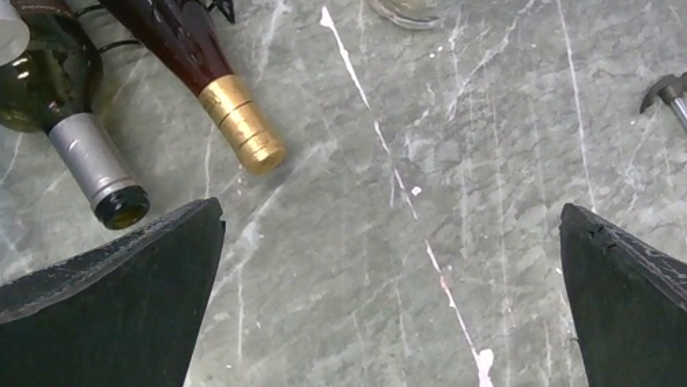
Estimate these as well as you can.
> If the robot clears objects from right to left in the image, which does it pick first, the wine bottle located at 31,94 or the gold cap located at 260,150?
The gold cap
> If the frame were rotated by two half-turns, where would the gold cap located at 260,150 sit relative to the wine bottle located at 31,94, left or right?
Right
